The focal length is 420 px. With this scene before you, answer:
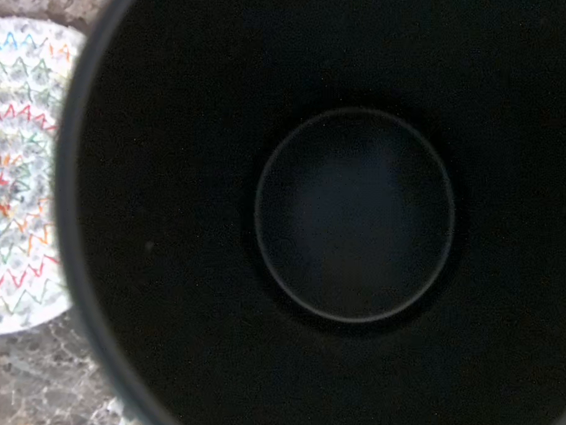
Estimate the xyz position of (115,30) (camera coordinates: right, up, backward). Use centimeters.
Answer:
(-2.2, 2.3, -6.0)

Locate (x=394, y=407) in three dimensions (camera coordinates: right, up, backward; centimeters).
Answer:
(2.2, -3.5, -8.2)

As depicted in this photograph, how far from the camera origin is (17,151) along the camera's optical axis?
0.561ft

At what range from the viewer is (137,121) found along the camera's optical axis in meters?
0.072

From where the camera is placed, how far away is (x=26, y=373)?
0.173 m

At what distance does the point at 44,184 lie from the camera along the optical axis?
0.552ft

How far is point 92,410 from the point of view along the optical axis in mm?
168

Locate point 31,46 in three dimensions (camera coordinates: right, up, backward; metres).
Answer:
(-0.091, 0.059, -0.172)

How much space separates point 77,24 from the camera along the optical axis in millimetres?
179

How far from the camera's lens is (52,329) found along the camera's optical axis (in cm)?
17.2

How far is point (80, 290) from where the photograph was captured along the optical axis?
0.057 meters

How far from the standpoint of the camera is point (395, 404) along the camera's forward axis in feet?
0.273
